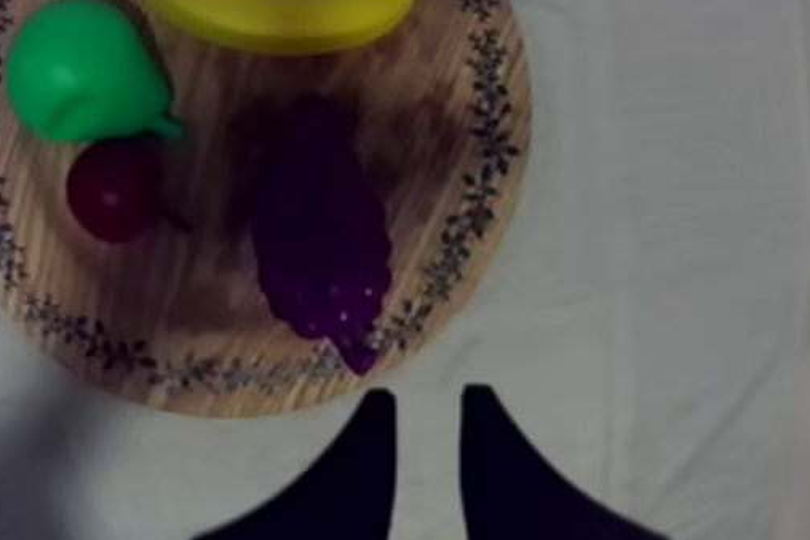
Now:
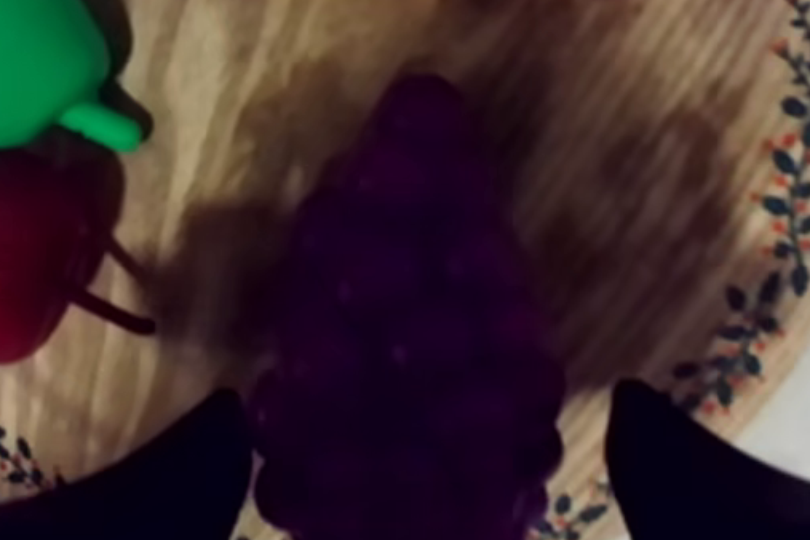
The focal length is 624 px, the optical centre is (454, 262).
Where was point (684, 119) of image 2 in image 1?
[427, 100]
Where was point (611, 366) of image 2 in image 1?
[414, 222]
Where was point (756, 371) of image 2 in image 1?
[491, 216]
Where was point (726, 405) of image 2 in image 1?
[480, 237]
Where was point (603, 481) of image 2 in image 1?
[425, 289]
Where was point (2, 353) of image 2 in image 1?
[125, 233]
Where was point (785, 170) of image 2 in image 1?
[480, 115]
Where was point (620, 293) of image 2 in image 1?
[410, 185]
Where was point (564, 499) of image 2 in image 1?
[407, 303]
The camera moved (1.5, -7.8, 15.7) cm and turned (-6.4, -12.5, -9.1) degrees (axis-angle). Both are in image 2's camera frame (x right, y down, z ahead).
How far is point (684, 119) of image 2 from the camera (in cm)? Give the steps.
Same point in image 1: (427, 100)
Lens distortion: too large to triangulate
Estimated depth ≈ 12.9 cm
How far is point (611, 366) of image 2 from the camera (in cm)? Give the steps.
Same point in image 1: (414, 222)
Lens distortion: small
With the camera's turn undone = (414, 222) rotated by (6.4, 12.5, 9.1) degrees = (564, 155)
Shift in y = 155 - 366 = -211 px
Pixels from centre = 155 - 262 = -107 px
Depth = (focal length · move down - pixels from centre · move ahead) / shift = (624 · (-7.8) - (-107) · 15.7) / (-211) = (-4867.2 - (-1679.9)) / (-211) = -3187.3 / (-211) = 15.1 cm
